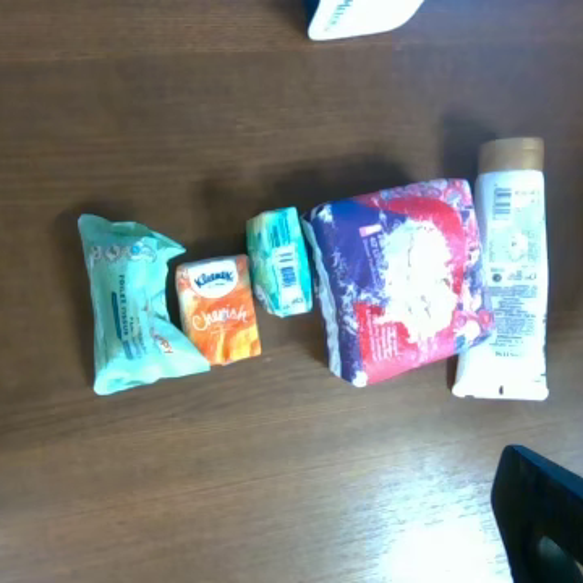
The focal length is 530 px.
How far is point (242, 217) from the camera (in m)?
0.41
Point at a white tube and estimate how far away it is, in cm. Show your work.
Location: (501, 371)
Opposite edges: (501, 140), (501, 397)
Size in the image = 397 − 140 = 257 px
Actual size ≈ 21.1 cm
Distance = focal length × actual size / size in the image = 530 × 21.1 / 257 = 43.5 cm
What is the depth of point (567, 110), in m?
0.47
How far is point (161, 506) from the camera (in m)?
0.40
